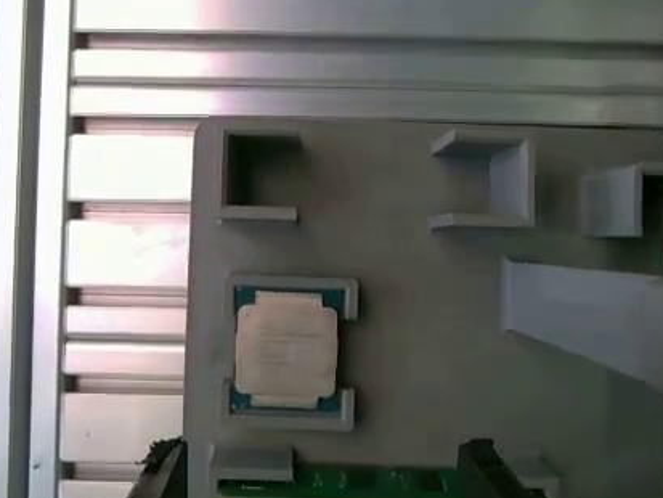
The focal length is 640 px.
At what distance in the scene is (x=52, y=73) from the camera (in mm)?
284

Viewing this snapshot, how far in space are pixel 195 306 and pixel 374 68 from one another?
13.7cm

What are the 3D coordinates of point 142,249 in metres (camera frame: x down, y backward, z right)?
(0.000, -0.290, -0.088)

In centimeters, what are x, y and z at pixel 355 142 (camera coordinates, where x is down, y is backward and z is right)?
(-4.9, -29.0, 1.1)

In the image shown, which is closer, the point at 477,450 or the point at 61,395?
the point at 477,450

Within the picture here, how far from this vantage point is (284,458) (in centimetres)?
27.8

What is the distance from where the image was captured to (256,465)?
0.269 meters

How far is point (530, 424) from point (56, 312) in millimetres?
221

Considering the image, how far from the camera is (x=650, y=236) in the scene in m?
0.288

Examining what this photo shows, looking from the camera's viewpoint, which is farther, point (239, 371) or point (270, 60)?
point (270, 60)

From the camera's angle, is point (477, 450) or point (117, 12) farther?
point (117, 12)

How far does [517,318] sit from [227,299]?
125 mm

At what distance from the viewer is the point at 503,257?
0.969 feet

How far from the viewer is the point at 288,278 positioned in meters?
0.276

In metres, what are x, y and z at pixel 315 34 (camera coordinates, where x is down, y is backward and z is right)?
(-0.100, -0.293, -0.008)

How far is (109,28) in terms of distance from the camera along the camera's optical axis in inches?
11.25

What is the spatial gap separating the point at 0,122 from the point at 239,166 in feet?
0.380

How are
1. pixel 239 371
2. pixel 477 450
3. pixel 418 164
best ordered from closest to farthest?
pixel 477 450
pixel 239 371
pixel 418 164

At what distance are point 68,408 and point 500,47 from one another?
0.858ft

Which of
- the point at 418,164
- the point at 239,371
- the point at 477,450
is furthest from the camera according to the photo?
the point at 418,164

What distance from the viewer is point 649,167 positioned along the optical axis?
0.260 m

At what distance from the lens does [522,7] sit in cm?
29.9

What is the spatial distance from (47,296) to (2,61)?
0.367ft
